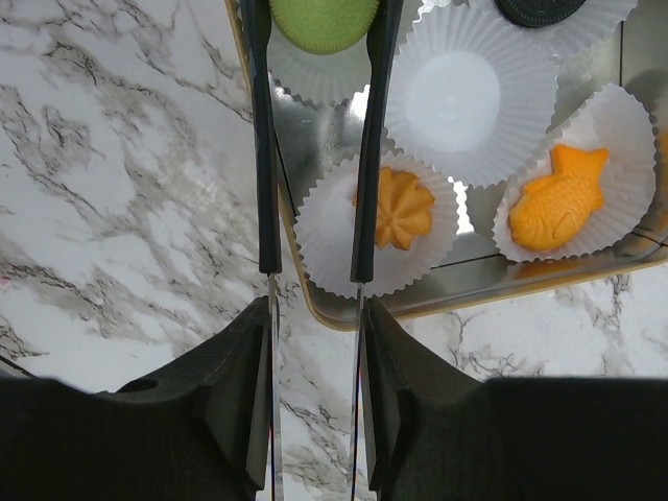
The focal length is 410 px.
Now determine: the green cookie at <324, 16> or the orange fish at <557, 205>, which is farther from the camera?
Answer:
The orange fish
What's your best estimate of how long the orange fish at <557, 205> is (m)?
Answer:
0.063 m
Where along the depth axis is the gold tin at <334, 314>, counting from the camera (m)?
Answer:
0.202 m
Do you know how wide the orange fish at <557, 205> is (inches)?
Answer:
1.3 in
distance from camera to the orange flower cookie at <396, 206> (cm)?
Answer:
21.0 cm
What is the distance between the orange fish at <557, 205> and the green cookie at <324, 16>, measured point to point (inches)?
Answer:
6.1 in
